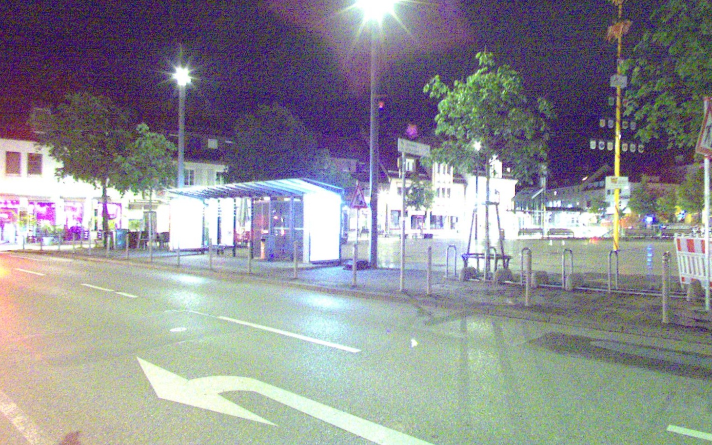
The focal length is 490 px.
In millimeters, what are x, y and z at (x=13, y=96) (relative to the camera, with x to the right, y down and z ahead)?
(-24746, -8907, 36491)

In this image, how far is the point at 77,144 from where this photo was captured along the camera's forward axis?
988 inches

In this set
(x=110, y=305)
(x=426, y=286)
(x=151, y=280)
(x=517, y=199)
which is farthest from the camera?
(x=517, y=199)

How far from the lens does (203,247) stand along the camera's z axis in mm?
19982

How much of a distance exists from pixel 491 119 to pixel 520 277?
3.86 m

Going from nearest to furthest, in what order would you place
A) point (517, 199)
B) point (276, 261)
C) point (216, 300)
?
point (216, 300) → point (276, 261) → point (517, 199)

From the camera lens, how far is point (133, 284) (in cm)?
1186

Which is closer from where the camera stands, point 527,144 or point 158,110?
point 527,144

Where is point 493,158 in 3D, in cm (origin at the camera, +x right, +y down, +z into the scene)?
(340, -152, 1178)

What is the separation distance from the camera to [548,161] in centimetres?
1258

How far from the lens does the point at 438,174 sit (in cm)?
5679

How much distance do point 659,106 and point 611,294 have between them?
3366 millimetres

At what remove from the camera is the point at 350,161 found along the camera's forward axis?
50952 mm

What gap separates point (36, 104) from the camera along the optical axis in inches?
1457

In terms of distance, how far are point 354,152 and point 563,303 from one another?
155ft

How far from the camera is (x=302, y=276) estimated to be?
1263 cm

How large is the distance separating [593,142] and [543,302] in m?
16.7

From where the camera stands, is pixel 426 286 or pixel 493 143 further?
pixel 493 143

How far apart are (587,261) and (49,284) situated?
626 inches

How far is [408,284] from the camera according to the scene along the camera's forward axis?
34.7 ft

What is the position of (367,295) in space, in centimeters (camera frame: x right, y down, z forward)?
(24, 138, 953)

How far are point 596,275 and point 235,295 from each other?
28.5ft

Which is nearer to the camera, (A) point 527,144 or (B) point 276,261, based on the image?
(A) point 527,144
